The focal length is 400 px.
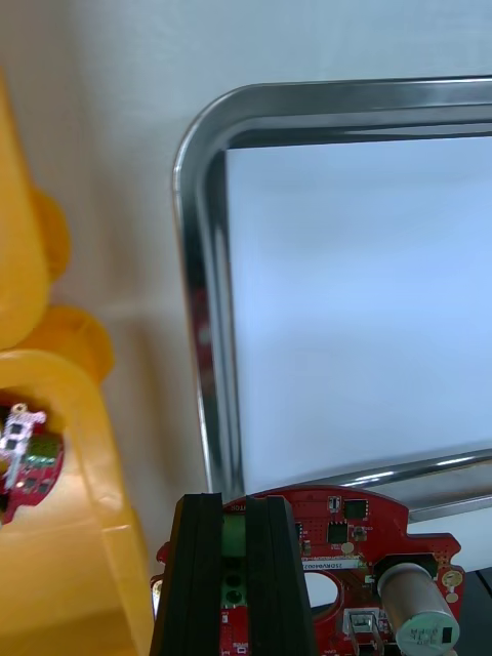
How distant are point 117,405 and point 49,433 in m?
0.041

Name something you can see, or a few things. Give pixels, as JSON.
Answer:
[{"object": "board", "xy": [350, 574]}]

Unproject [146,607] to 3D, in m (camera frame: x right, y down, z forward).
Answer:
(-0.046, 0.147, 0.203)

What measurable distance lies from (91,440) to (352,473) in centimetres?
19.1

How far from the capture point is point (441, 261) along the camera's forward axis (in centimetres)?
23.0

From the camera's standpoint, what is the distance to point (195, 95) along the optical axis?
7.17 inches

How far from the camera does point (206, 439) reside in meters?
0.216

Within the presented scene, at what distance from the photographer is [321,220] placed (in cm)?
21.0

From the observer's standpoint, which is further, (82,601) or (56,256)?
(82,601)

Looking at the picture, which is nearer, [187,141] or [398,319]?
[187,141]

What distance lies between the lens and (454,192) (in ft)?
0.708

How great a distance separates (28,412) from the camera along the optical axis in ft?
0.721

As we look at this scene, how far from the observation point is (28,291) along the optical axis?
0.136m

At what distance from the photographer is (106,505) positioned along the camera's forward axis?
0.176 metres

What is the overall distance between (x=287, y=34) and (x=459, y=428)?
265 millimetres

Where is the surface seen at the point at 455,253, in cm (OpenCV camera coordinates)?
(12.6, -3.7, 22.9)

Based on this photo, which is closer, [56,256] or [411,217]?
[56,256]

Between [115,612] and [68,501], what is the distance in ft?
0.371
